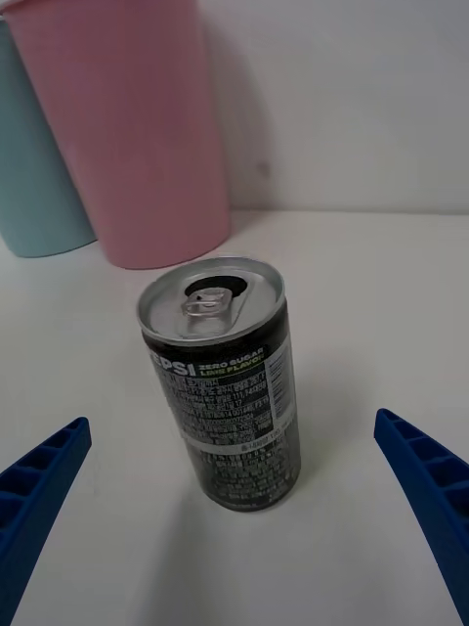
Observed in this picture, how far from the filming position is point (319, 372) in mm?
235

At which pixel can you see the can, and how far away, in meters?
(222, 380), 0.124 meters

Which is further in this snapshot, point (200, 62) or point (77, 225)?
point (77, 225)

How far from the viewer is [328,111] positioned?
37.6cm

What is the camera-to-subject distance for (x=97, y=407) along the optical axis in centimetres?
24.1

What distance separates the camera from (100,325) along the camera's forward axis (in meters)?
0.32

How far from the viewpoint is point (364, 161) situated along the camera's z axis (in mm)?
390

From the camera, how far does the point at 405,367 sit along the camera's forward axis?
0.745 ft

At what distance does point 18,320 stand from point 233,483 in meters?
0.28

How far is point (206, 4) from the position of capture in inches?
14.39

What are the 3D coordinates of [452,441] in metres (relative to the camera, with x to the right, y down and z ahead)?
(0.108, 0.061, 0.184)

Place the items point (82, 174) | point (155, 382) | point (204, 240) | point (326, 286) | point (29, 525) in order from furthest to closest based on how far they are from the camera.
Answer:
1. point (204, 240)
2. point (82, 174)
3. point (326, 286)
4. point (155, 382)
5. point (29, 525)

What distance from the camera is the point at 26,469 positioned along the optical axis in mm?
107

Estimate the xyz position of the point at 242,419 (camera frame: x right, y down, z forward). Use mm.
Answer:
(4, 36, 136)

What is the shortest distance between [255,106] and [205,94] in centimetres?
8.2

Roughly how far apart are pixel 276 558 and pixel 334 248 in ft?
0.89

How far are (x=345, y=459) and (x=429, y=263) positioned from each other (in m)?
0.20

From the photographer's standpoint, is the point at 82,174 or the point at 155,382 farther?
the point at 82,174
